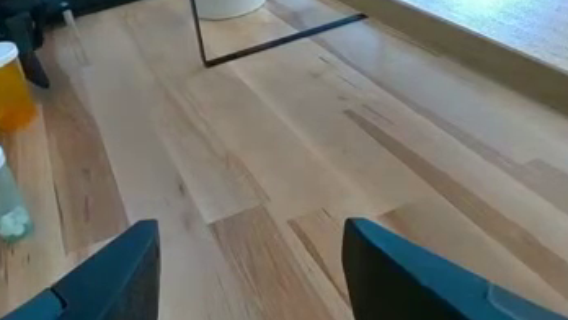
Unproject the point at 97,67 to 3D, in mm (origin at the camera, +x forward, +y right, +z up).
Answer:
(529, -195, 96)

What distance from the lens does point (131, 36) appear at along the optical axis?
1.936ft

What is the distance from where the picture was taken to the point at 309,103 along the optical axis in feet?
1.393

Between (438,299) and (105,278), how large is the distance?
0.046m

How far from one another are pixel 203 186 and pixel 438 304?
287 millimetres

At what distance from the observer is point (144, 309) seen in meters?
0.085

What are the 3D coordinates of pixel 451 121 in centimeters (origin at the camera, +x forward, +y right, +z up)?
(38.9, 11.5, 2.7)

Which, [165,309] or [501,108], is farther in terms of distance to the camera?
[501,108]

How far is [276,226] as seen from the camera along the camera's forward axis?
31.8 cm

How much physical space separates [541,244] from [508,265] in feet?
0.079

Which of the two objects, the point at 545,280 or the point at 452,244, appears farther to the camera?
the point at 452,244

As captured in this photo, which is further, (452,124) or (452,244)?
(452,124)

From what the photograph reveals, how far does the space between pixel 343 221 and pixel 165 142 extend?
0.158 metres

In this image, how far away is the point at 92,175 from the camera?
0.375 metres

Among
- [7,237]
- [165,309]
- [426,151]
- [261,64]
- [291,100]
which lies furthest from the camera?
[261,64]

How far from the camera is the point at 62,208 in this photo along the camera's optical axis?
0.347 m

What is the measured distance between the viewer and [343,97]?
1.405 feet

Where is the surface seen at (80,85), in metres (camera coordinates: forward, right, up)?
(0.500, -0.201, 0.074)

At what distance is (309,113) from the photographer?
41.3cm

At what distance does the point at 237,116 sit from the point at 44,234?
17.1 centimetres

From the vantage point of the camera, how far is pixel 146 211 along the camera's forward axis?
0.338 meters

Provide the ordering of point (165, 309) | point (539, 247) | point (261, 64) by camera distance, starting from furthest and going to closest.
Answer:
1. point (261, 64)
2. point (539, 247)
3. point (165, 309)

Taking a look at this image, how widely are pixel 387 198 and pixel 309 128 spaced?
9.2 centimetres
